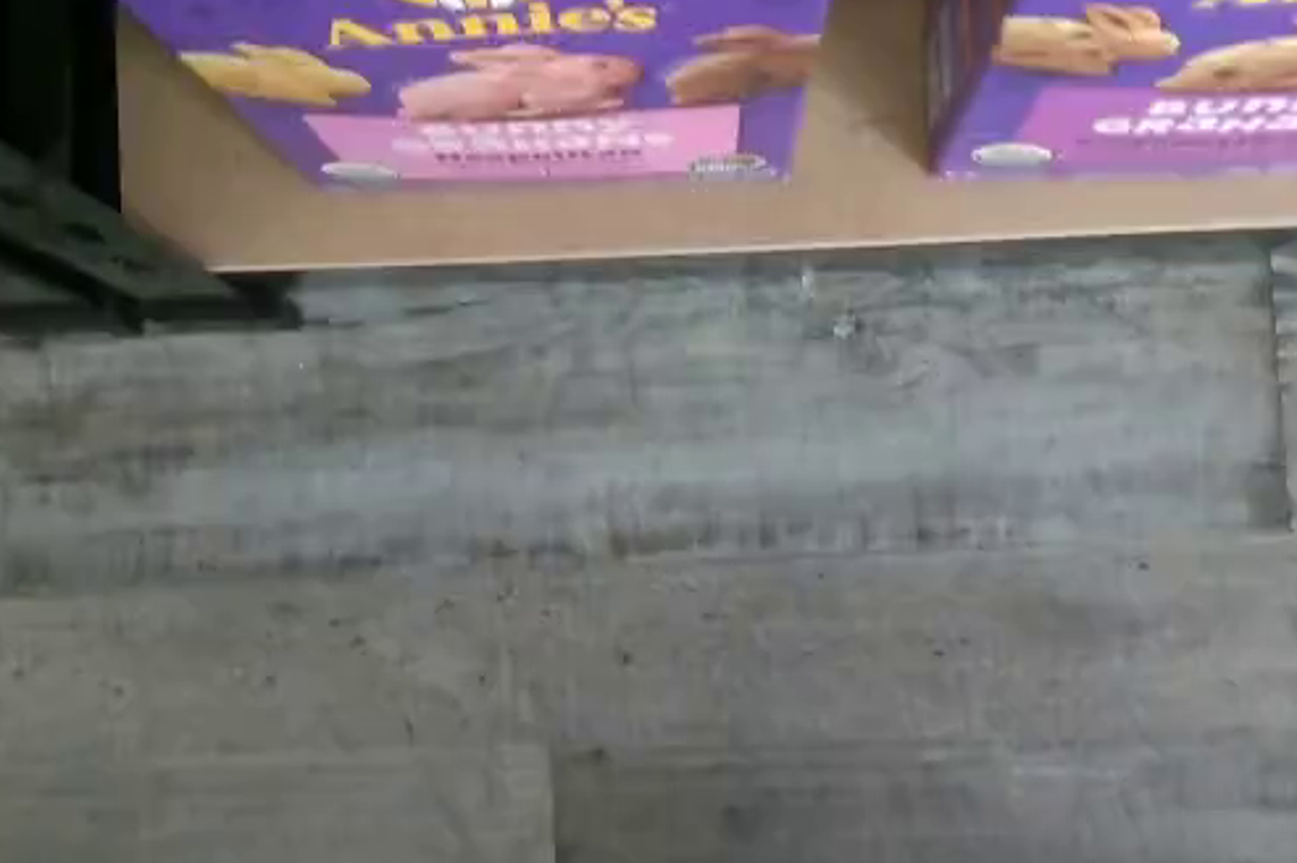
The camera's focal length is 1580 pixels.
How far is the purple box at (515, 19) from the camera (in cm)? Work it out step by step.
Actual size ~ 13.6 cm
Edges: (143, 19), (824, 19)
Size in the image = 824 - 143 = 681 px
Depth = focal length * actual size / size in the image = 1580 * 13.6 / 681 = 31.6 cm
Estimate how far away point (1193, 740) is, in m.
0.508
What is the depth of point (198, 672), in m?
0.535
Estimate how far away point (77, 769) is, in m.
0.536
